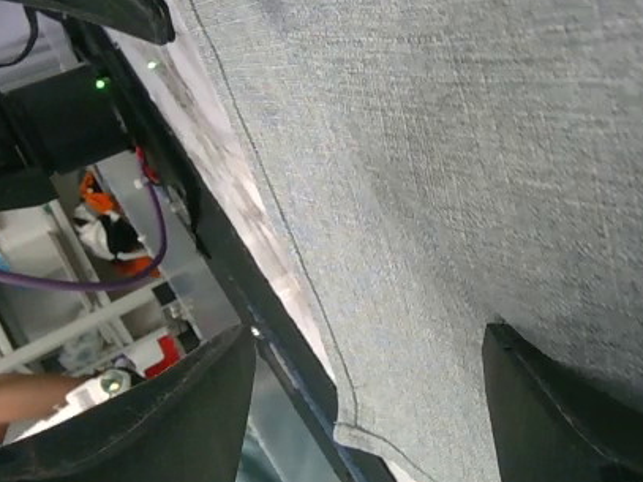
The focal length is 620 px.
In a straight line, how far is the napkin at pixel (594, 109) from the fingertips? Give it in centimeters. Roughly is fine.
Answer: 8 centimeters
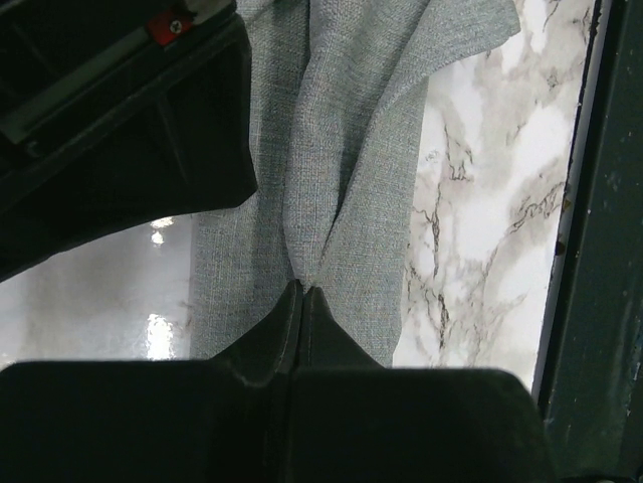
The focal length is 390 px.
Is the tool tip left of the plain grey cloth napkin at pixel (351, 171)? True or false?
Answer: True
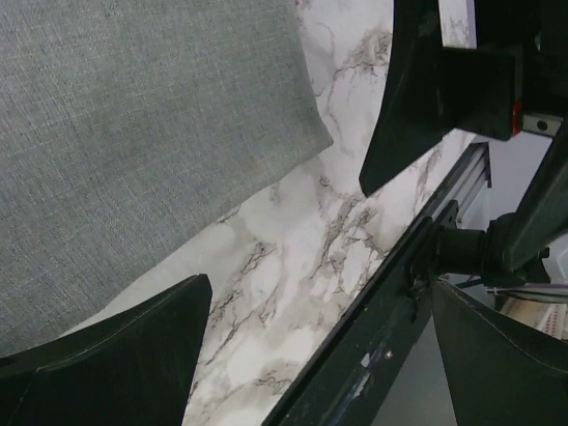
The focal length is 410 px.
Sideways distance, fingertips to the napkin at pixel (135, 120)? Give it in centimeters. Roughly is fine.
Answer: Left 9 centimeters
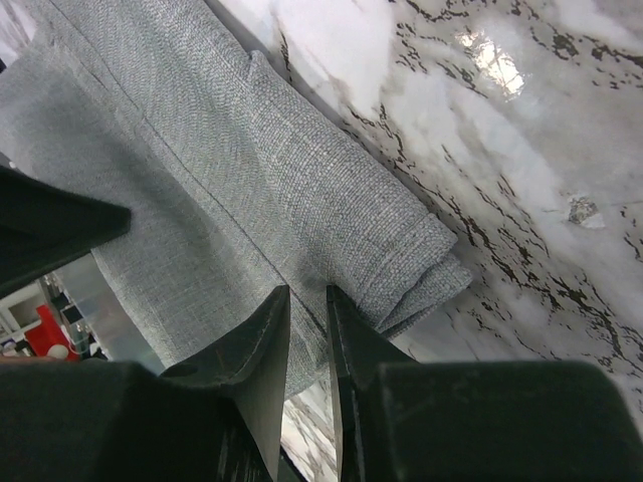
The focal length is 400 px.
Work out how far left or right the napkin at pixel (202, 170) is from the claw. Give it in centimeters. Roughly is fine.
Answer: Left 5 centimeters
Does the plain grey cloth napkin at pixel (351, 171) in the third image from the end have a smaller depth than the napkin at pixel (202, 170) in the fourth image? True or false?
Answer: True
